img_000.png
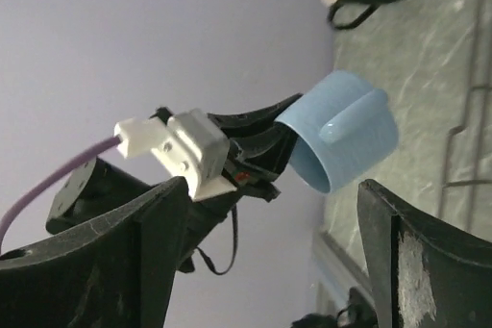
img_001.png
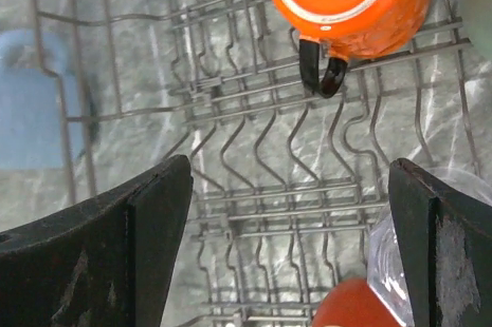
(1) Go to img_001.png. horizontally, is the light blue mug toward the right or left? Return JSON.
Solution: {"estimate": "left"}
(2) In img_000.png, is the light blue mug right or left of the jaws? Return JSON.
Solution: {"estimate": "right"}
